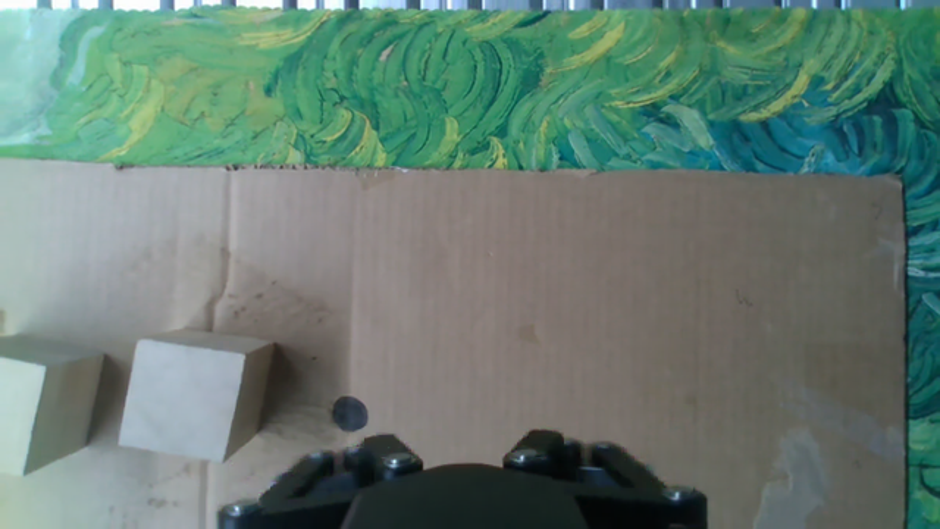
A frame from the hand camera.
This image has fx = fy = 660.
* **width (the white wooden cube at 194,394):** 7.1 cm.
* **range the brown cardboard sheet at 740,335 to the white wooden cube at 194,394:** 32.7 cm.
